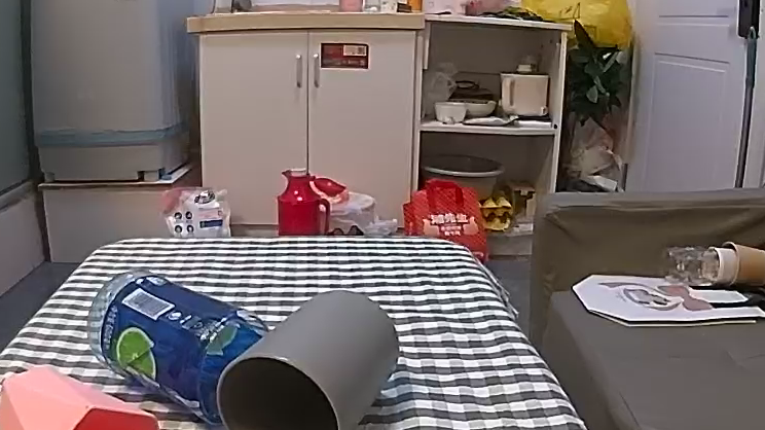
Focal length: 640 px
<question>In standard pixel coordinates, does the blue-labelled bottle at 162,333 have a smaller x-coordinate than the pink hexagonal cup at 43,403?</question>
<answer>no</answer>
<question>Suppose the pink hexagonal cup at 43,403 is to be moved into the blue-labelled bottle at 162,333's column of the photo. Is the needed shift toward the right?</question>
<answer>yes</answer>
